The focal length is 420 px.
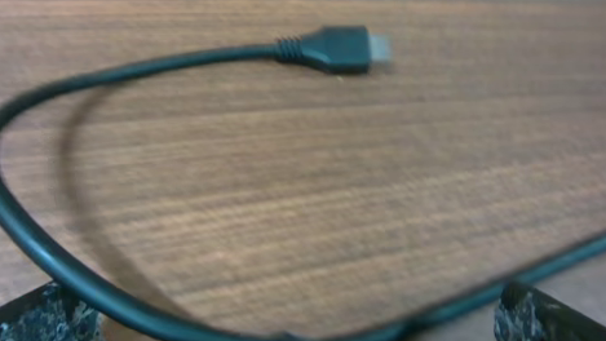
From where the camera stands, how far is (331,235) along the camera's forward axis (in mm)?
133

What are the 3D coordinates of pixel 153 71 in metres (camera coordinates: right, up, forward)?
(-0.063, 0.041, 0.173)

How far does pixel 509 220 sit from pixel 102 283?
13.0 cm

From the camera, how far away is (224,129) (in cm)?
15.8

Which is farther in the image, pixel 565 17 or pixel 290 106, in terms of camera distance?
pixel 565 17

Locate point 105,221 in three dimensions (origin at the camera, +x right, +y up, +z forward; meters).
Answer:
(-0.058, -0.015, 0.124)

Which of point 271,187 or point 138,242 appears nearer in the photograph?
point 138,242

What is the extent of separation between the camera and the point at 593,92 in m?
0.22

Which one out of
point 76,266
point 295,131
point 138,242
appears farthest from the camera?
point 295,131

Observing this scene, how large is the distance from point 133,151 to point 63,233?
3.6cm

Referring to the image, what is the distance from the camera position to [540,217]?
151 mm

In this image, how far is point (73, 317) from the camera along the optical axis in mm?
87

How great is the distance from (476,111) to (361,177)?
0.08 m

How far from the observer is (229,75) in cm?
18.1

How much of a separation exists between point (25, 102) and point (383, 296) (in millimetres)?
138

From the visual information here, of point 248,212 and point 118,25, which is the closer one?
point 248,212

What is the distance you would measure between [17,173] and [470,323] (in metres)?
0.14

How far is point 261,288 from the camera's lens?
11.8 cm

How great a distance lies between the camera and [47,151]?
138mm

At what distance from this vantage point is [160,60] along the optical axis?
17.6 centimetres

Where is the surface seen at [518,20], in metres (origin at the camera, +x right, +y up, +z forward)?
(0.141, 0.098, 0.268)

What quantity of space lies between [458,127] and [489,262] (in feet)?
0.22

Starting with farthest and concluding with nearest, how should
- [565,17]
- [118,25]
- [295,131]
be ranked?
[565,17]
[118,25]
[295,131]
